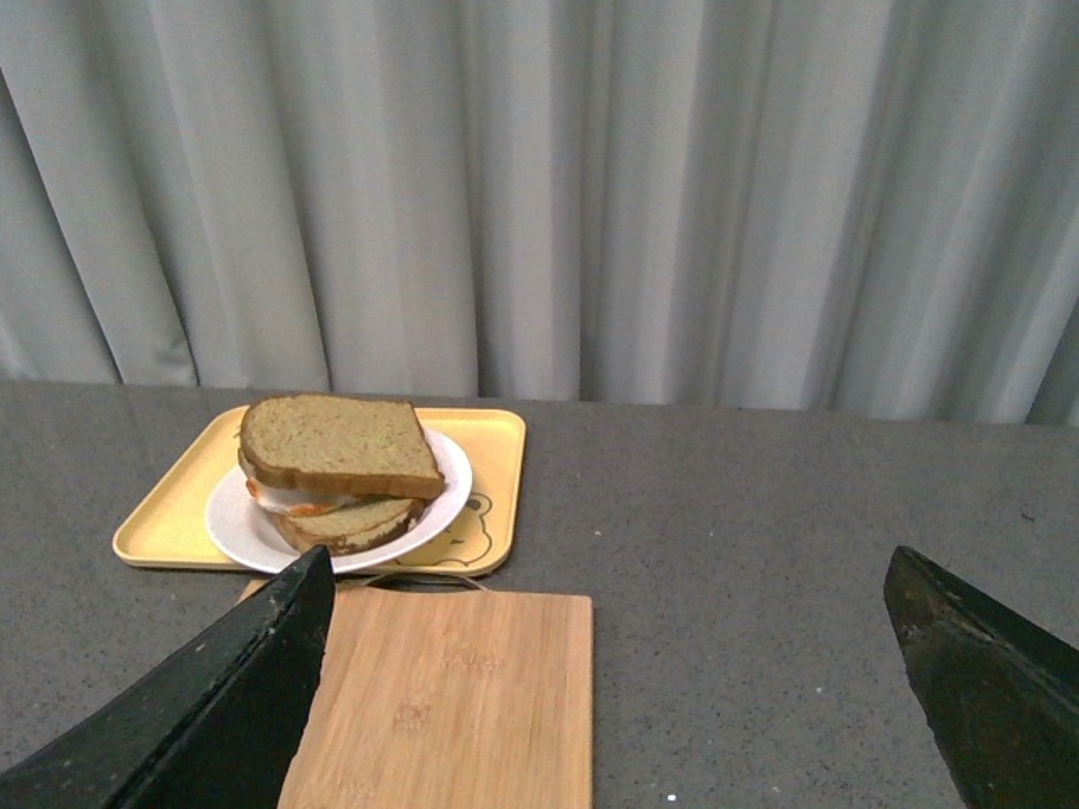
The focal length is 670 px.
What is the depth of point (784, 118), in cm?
59.7
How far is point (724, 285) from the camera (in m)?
0.695
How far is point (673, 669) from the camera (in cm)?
42.2
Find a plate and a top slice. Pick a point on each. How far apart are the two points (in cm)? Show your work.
Plate: at (241, 530), depth: about 49.6 cm
Top slice: at (312, 442), depth: about 49.6 cm
Difference across the image: about 8.4 cm
Depth difference = 49.6 - 49.6 = 0.0 cm
Distance = sqrt(difference across the image^2 + depth difference^2) = sqrt(8.4^2 + 0.0^2) = 8.4 cm
